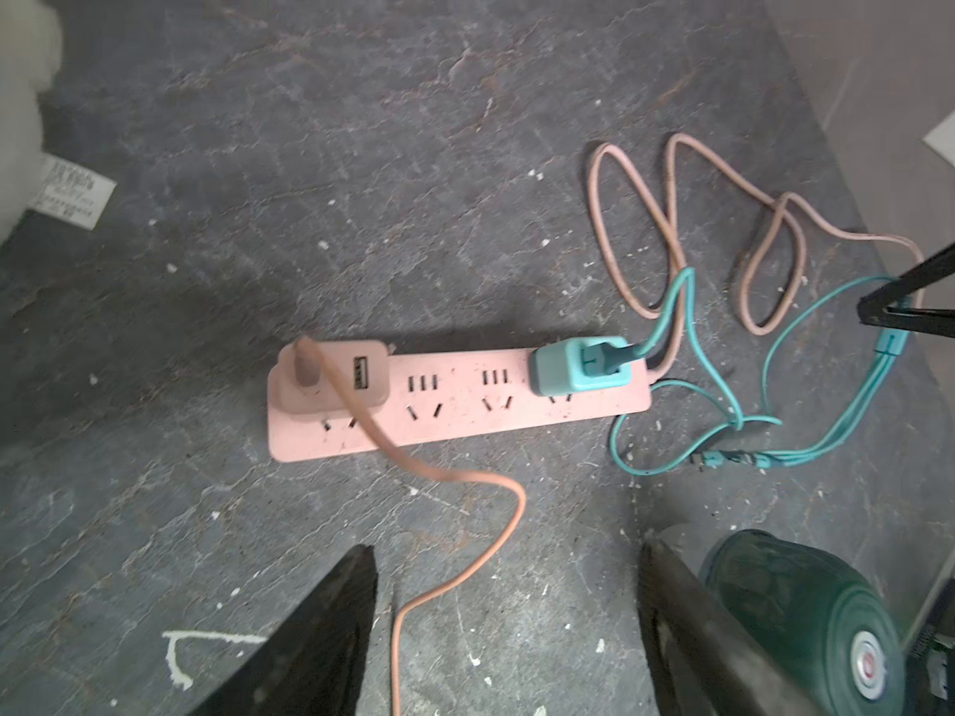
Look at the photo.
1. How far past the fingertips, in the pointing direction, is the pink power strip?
12.3 cm.
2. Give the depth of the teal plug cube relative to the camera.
Somewhere near 20.8 cm.
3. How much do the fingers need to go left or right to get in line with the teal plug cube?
2.7 cm to the right, approximately.
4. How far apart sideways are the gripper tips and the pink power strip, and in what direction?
Roughly 2.2 cm to the left for the pink power strip.
